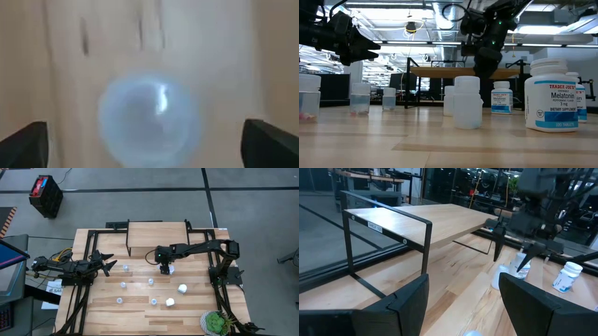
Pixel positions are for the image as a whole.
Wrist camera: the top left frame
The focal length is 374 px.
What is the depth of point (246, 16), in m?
0.175
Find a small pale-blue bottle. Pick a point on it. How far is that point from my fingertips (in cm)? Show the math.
Where the fingertips would meet: pixel (144, 137), depth ≈ 10.9 cm
Small pale-blue bottle: pixel (150, 122), depth ≈ 17.3 cm
Ahead = object depth − fingertip depth = 17.3 − 10.9 = 6.4 cm
Right of the fingertips ≈ 0.9 cm
Down from the fingertips ≈ 0.4 cm
Distance = √(ahead² + right² + down²) = √(6.4² + 0.9² + 0.4²) = 6.5 cm
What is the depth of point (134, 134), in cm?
17.3
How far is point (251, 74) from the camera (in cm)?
17.5
